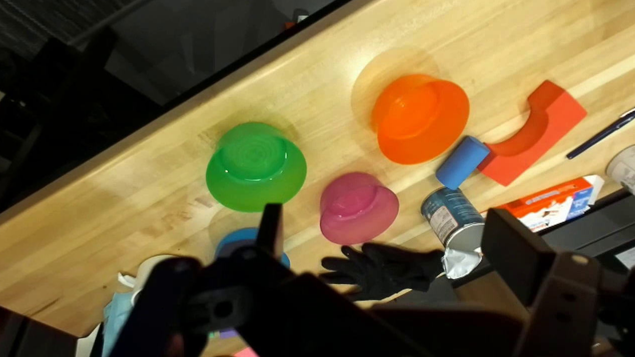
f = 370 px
how far is the pink plastic bowl at (359, 208) from the orange plastic bowl at (421, 118) in real life
(in centimeters) No need to be exact. -> about 15 centimetres
what depth is the pink plastic bowl at (359, 208) at
(in centimeters) No need to be exact. -> about 53 centimetres
I need to know which is nearer the camera, point (168, 29) or the orange plastic bowl at (421, 118). -> the orange plastic bowl at (421, 118)
